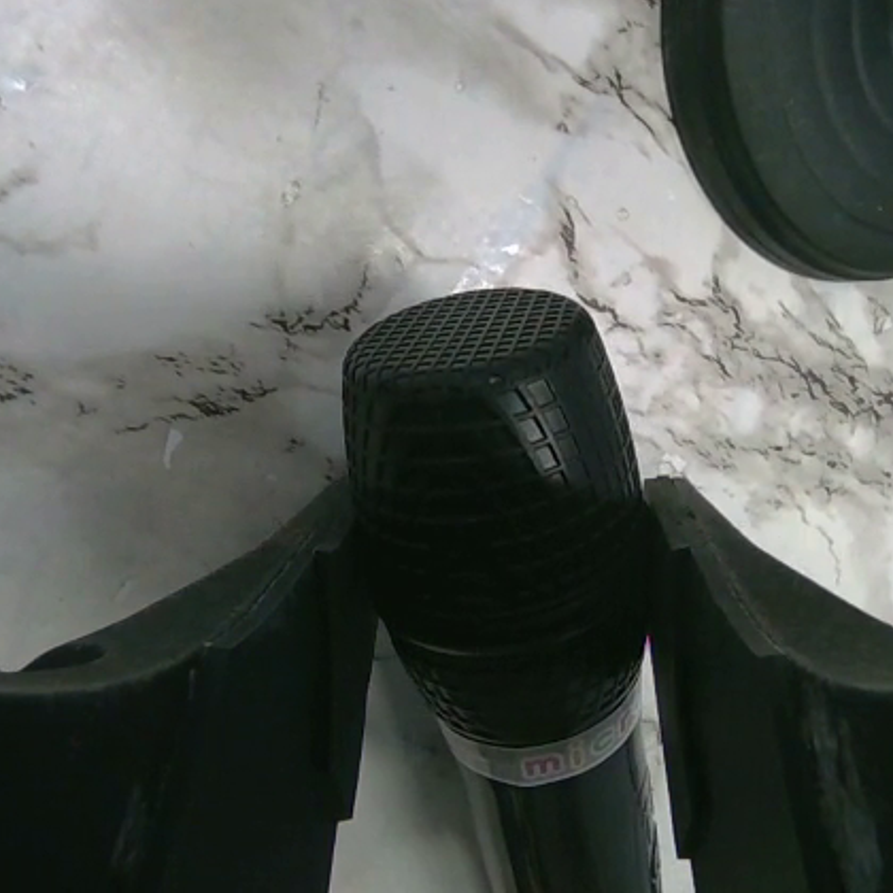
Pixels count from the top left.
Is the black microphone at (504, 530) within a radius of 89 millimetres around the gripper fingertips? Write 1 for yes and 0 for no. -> 1
